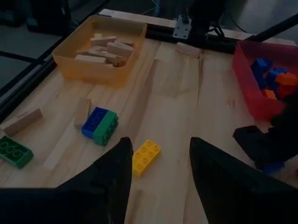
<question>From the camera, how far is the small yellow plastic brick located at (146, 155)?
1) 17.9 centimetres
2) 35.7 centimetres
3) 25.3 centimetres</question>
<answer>2</answer>
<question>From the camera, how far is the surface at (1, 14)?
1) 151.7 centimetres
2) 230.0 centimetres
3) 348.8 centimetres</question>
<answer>2</answer>
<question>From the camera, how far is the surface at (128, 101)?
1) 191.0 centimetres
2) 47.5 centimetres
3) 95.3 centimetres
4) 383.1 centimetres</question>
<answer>2</answer>
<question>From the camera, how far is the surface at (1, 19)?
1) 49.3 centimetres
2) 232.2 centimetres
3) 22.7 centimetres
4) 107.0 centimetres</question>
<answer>2</answer>
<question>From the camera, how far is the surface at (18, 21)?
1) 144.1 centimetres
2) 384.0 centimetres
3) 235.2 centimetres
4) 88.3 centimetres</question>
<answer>3</answer>
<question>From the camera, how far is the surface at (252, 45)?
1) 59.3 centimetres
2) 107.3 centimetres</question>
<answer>1</answer>
